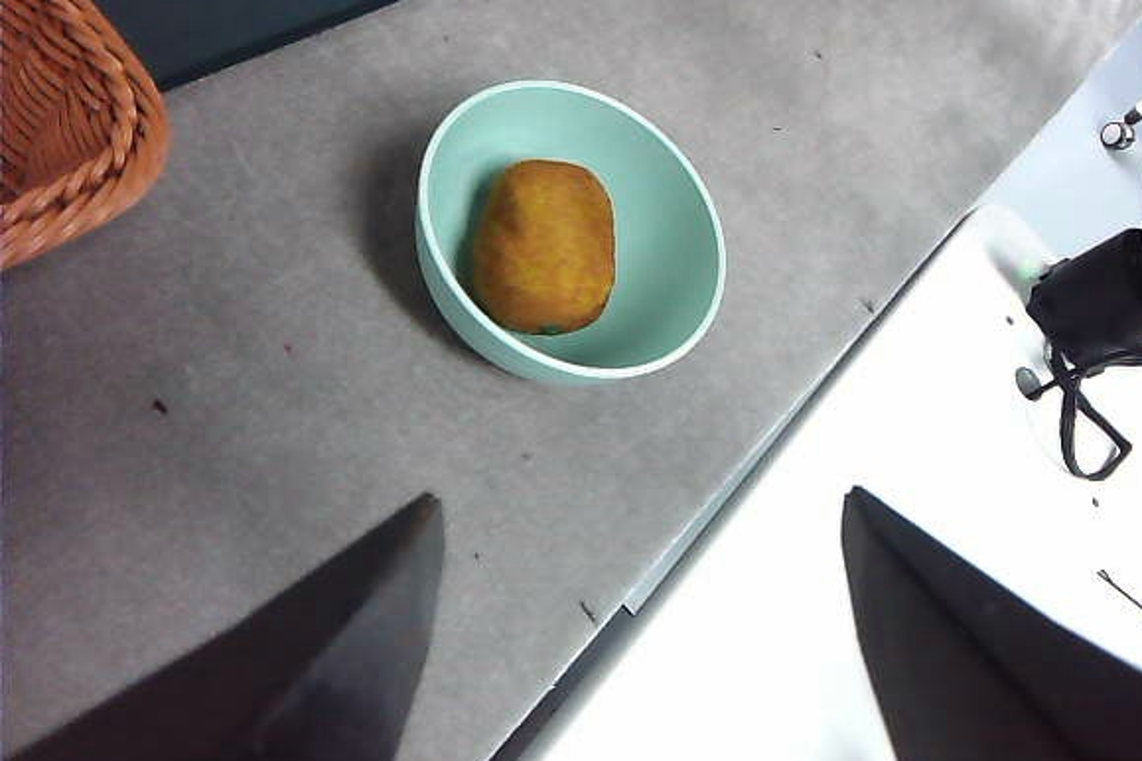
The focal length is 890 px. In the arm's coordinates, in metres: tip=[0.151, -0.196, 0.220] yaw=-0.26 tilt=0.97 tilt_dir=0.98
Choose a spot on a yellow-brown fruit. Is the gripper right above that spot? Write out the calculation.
Yellow-brown fruit: pixel (543, 243)
Spot straight below the gripper: (373, 701)
Offset right in the picture ≈ 0.027 m
Offset up in the picture ≈ 0.147 m
Picture right, in the arm's axes = (cos(yaw), sin(yaw)) = (cos(-0.26), sin(-0.26)) = (0.966, -0.257)
Picture up, in the arm's axes = (-sin(yaw), cos(yaw)) = (0.257, 0.966)
Move = offset right × picture right + offset up × picture up = 0.027 × (0.966, -0.257) + 0.147 × (0.257, 0.966) = (0.064, 0.135) m
Target = tip + move = (0.151, -0.196) + (0.064, 0.135) = (0.215, -0.061) m
Length of the move = √(0.064² + 0.135²) = 0.149 m
Lined up (within 0.02 m)? 0.149 ≥ 0.02, so no
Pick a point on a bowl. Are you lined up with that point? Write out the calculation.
Bowl: pixel (683, 251)
Spot straight below the gripper: (373, 701)
Offset right in the picture ≈ 0.089 m
Offset up in the picture ≈ 0.167 m
Picture right, in the arm's axes = (cos(yaw), sin(yaw)) = (cos(-0.26), sin(-0.26)) = (0.966, -0.257)
Picture up, in the arm's axes = (-sin(yaw), cos(yaw)) = (0.257, 0.966)
Move = offset right × picture right + offset up × picture up = 0.089 × (0.966, -0.257) + 0.167 × (0.257, 0.966) = (0.129, 0.138) m
Target = tip + move = (0.151, -0.196) + (0.129, 0.138) = (0.280, -0.058) m
Length of the move = √(0.129² + 0.138²) = 0.189 m
Lined up (within 0.02 m)? 0.189 ≥ 0.02, so no
